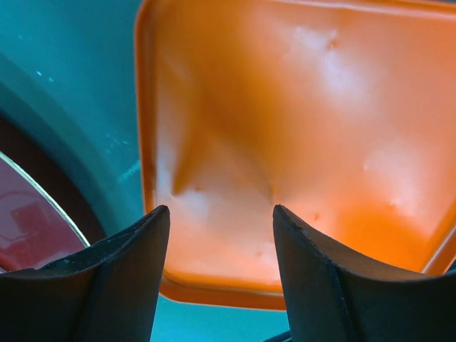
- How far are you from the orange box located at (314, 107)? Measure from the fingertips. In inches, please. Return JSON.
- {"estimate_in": 2.8}
